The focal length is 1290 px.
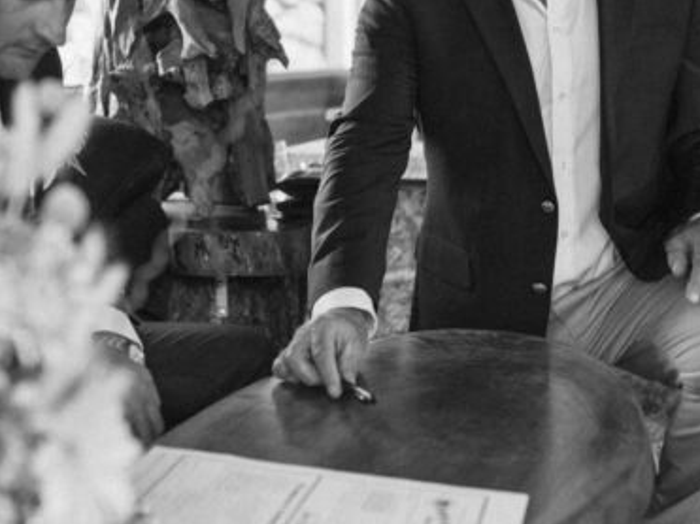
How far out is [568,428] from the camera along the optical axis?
4.92 ft

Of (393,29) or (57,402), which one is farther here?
(393,29)

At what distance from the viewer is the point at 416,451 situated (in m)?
1.43

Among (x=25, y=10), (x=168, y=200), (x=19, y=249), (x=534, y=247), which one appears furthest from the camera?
(x=168, y=200)

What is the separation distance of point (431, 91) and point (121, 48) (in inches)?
31.2

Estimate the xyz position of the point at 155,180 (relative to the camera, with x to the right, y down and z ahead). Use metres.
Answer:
(-0.39, -0.16, 2.54)

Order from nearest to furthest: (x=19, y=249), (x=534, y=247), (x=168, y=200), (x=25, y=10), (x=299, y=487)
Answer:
1. (x=19, y=249)
2. (x=299, y=487)
3. (x=25, y=10)
4. (x=534, y=247)
5. (x=168, y=200)

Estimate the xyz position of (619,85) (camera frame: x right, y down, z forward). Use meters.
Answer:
(0.51, -0.34, 2.45)

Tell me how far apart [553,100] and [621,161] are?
18 centimetres

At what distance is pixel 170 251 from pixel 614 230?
955 mm

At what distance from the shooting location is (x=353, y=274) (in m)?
2.20

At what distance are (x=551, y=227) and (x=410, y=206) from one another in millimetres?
1556

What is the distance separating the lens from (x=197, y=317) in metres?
2.90

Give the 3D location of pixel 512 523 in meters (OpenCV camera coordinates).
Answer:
(0.14, 0.23, 1.21)

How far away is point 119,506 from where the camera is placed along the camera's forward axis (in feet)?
2.73

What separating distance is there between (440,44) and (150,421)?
1094 millimetres

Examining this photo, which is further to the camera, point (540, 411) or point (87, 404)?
point (540, 411)

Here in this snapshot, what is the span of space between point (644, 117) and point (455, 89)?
36cm

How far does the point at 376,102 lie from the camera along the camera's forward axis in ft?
8.10

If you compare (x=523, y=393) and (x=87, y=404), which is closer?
(x=87, y=404)

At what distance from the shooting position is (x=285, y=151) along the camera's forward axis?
4192mm

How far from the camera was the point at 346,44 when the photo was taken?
6908mm

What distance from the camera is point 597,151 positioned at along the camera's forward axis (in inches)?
100
